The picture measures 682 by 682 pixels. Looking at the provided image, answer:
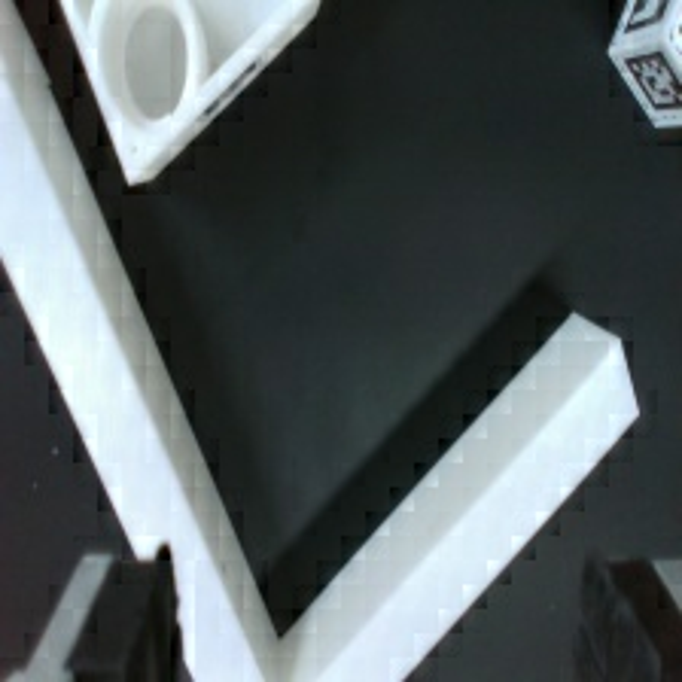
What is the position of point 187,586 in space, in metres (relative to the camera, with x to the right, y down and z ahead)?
(-0.055, 0.049, 0.168)

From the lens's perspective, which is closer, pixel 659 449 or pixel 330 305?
pixel 330 305

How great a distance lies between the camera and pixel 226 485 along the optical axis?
7.80 inches

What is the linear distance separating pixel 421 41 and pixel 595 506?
14.6 cm

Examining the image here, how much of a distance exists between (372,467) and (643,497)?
13.3 centimetres

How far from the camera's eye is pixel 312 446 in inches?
7.95

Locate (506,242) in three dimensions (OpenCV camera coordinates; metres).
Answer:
(0.068, -0.022, 0.204)

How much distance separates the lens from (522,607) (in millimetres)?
228

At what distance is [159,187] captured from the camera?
180 mm

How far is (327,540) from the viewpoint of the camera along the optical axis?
0.681ft

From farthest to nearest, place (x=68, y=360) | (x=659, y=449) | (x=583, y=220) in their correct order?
(x=659, y=449)
(x=583, y=220)
(x=68, y=360)

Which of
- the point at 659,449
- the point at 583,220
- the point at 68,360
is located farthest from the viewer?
the point at 659,449

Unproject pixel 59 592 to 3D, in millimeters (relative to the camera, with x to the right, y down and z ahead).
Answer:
(-114, 58, 193)

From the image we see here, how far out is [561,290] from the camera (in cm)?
21.1

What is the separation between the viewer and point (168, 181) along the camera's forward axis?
180 mm

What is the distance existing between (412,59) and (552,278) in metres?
0.082

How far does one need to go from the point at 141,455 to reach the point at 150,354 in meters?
0.026

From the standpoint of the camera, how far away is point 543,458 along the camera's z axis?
184 mm

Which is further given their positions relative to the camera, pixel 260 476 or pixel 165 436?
pixel 260 476

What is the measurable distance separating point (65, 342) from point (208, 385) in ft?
0.174

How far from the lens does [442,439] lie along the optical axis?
21.0 centimetres

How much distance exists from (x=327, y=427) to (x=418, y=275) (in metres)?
0.052

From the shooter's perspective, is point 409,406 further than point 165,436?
Yes
